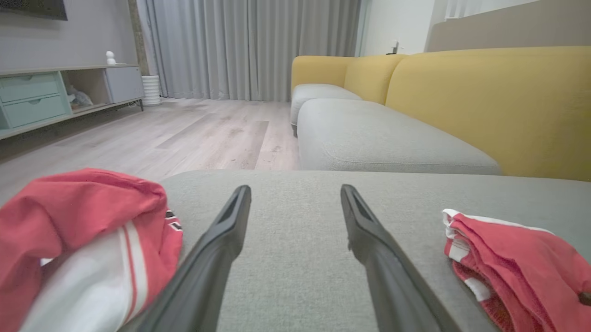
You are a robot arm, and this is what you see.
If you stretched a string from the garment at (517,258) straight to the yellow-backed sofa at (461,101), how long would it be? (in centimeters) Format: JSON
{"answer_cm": 94}
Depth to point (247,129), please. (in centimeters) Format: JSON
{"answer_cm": 207}
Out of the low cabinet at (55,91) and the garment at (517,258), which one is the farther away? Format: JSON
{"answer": "low cabinet"}
